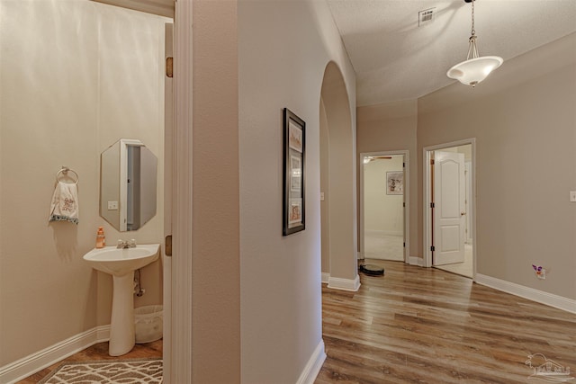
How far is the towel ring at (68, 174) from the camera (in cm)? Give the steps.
Edges: (55, 177), (78, 177)
True size ≈ 18.9 cm
Apparent size = 78 − 55 = 23 px
Focal length ≈ 260 px
Depth = focal length × true size / apparent size = 260 × 18.9 / 23 = 213.7 cm
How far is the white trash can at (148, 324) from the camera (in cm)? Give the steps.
Edges: (149, 305), (148, 342)
True size ≈ 32.4 cm
Apparent size = √((149 − 148)² + (342 − 305)²) = 37 px
Depth = focal length × true size / apparent size = 260 × 32.4 / 37 = 227.7 cm
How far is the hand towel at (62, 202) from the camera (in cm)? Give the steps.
Edges: (63, 181), (63, 221)
True size ≈ 31.8 cm
Apparent size = 221 − 181 = 40 px
Depth = focal length × true size / apparent size = 260 × 31.8 / 40 = 206.7 cm
